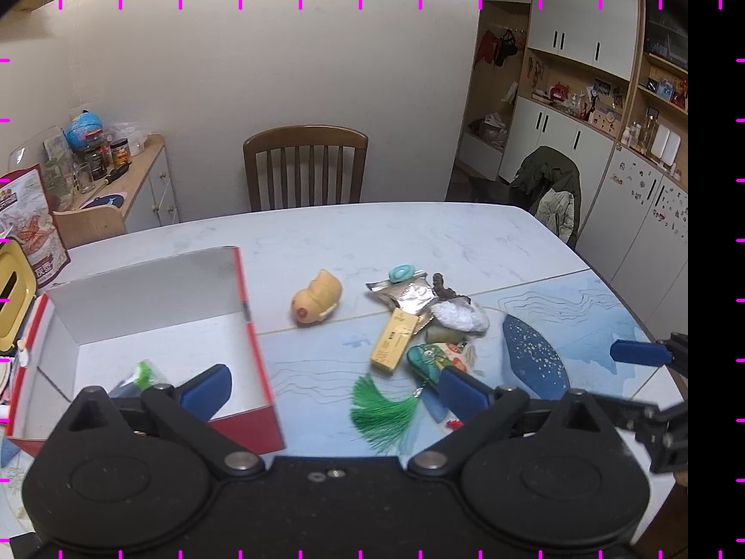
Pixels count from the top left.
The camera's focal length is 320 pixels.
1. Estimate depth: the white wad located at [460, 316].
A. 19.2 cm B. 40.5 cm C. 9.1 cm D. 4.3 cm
B. 40.5 cm
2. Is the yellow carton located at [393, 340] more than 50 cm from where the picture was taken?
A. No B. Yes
A. No
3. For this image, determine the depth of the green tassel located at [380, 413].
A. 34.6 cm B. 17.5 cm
A. 34.6 cm
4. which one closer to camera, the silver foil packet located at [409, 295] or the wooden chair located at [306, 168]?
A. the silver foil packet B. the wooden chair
A. the silver foil packet
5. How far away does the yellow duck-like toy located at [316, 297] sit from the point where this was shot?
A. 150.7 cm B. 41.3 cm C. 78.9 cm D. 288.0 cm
B. 41.3 cm
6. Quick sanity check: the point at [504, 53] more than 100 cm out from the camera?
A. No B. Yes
B. Yes
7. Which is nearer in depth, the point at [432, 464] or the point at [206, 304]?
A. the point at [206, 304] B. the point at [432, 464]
B. the point at [432, 464]
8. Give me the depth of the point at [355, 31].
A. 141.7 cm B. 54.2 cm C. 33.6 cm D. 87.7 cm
D. 87.7 cm
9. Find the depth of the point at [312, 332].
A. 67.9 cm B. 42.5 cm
B. 42.5 cm
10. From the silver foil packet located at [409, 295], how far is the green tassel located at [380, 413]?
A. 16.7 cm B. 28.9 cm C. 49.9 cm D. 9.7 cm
A. 16.7 cm
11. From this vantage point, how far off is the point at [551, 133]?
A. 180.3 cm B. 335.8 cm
A. 180.3 cm
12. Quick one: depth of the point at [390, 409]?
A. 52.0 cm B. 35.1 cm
B. 35.1 cm
